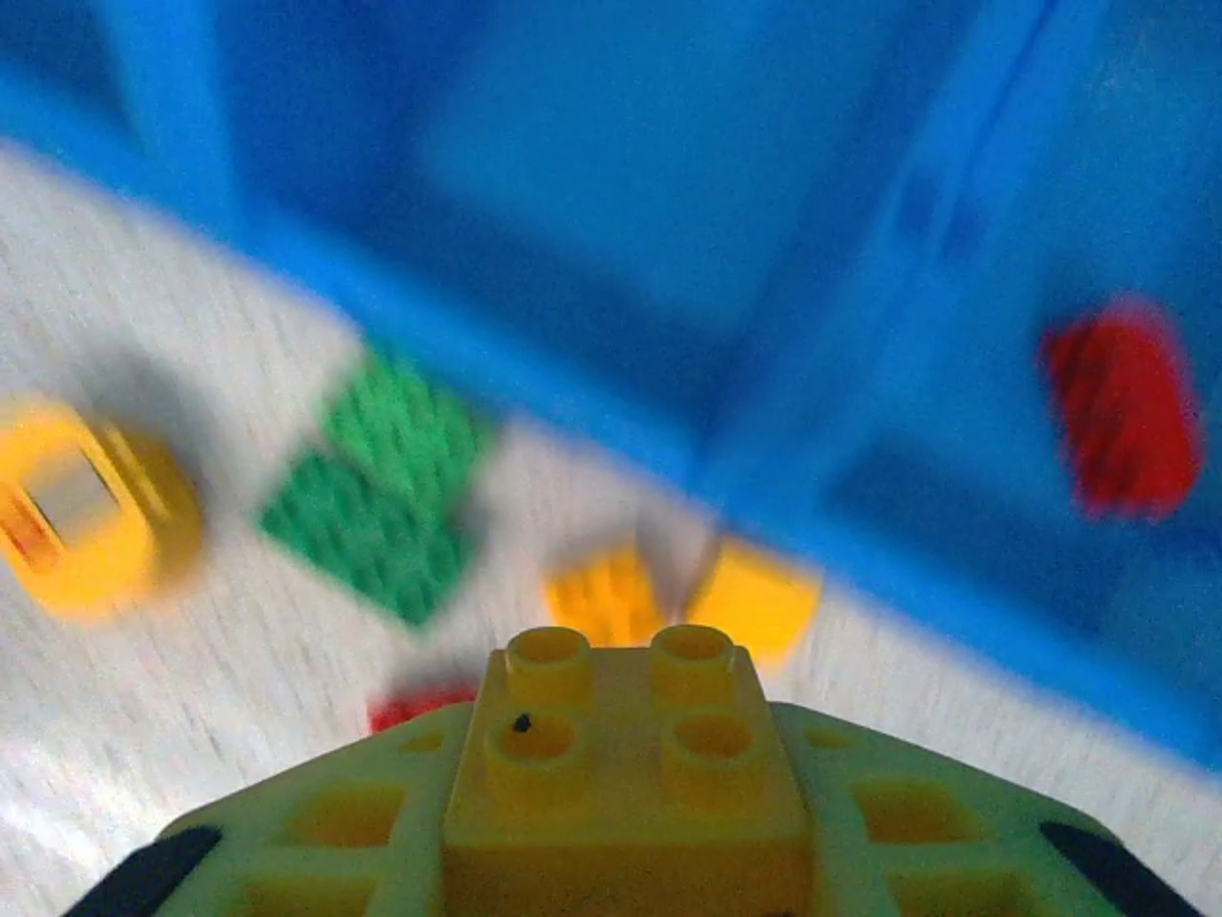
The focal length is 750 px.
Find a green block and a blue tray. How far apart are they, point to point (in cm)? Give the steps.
Green block: at (354, 530), depth ≈ 22.2 cm
Blue tray: at (760, 247), depth ≈ 24.8 cm
Difference across the image ≈ 15.6 cm
Depth difference = 24.8 − 22.2 = 2.6 cm
Straight-line distance = √(difference across the image² + depth difference²) = √(15.6² + 2.6²) = 15.8 cm
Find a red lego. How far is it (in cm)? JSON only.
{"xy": [1117, 367], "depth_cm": 22.3}
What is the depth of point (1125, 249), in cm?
25.4
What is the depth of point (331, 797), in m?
0.067
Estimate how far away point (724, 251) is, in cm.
24.8
